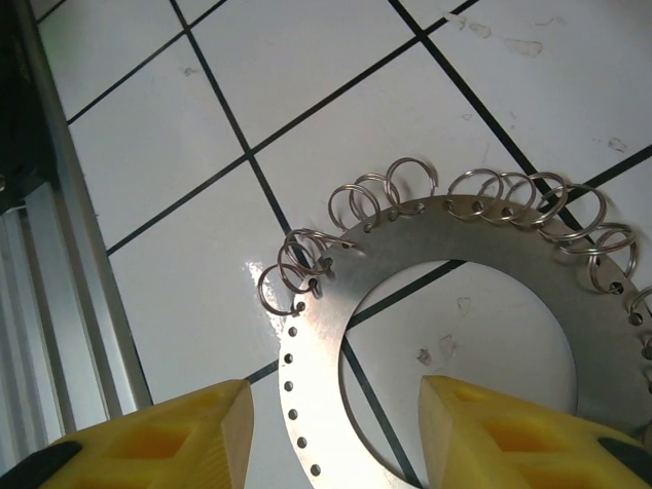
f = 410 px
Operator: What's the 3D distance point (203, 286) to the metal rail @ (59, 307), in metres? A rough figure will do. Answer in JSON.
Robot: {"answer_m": 0.10}
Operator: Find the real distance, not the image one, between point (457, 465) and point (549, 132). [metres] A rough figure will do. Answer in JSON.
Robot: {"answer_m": 0.14}
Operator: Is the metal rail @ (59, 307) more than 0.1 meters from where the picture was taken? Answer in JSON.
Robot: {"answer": true}
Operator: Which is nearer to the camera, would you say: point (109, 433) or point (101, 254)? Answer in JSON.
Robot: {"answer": "point (109, 433)"}
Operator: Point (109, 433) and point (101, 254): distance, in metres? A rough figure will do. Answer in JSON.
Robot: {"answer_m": 0.18}
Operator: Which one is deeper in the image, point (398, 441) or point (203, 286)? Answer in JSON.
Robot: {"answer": "point (203, 286)"}
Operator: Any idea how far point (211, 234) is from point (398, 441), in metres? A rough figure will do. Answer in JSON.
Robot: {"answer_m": 0.13}
